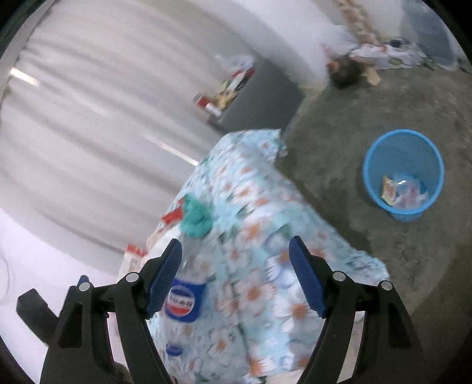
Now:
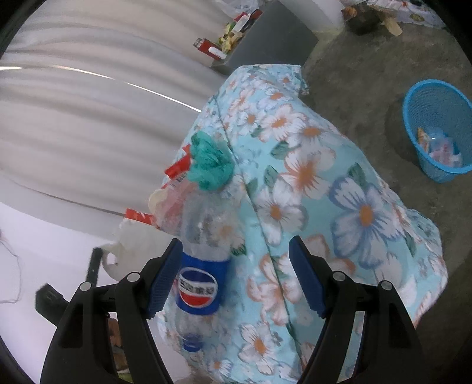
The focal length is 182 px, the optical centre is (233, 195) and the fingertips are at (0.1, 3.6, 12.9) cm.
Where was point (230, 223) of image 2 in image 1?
[207, 260]
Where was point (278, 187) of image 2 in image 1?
[238, 238]
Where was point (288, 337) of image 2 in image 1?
[240, 335]
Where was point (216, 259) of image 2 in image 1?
[195, 283]
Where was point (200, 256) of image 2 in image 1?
[185, 281]
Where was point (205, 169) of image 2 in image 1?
[192, 223]
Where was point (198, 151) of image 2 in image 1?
[188, 210]
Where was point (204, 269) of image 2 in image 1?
[187, 287]
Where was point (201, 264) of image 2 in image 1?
[185, 285]
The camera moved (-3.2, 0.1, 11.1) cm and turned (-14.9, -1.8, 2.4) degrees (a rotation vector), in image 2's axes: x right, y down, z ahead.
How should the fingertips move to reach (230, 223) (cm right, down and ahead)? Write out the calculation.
In image 1: (207, 260)
Lens distortion: too large to triangulate
Depth ≈ 24.1 cm
Right of the camera = (x − centre x) × depth ÷ focal length = (230 − 233) × 24.1 ÷ 182 = -0.4 cm
Down from the camera = (y − centre y) × depth ÷ focal length = (223 − 195) × 24.1 ÷ 182 = 3.7 cm
From the fingertips = (right, down, depth) − fingertips = (-0.4, 3.7, 24.1) − (0.1, 3.6, 12.9) = (-0.5, 0.1, 11.2) cm
Between the fingers? no
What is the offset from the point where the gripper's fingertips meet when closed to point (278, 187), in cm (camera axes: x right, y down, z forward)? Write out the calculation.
In image 1: (238, 238)
Lens distortion: small
With the camera's turn undone = (238, 238) rotated by (14.9, 1.8, -2.4) degrees = (244, 190)
Parallax in x = 244 − 278 = -34 px
Pixels from centre = 244 − 233 = 11 px
Depth = (focal length × move right − pixels from centre × move ahead) ÷ parallax = (182 × (-3.2) − 11 × 11.1) ÷ (-34) = (-582.4 − 122.1) ÷ (-34) = -704.5 ÷ (-34) = 20.7 cm
Right of the camera = (x − centre x) × depth ÷ focal length = (278 − 233) × 20.7 ÷ 182 = 5.1 cm
Down from the camera = (y − centre y) × depth ÷ focal length = (187 − 195) × 20.7 ÷ 182 = -0.9 cm
From the fingertips = (right, down, depth) − fingertips = (5.1, -0.9, 20.7) − (0.1, 3.6, 12.9) = (5.0, -4.5, 7.8) cm
Between the fingers? no
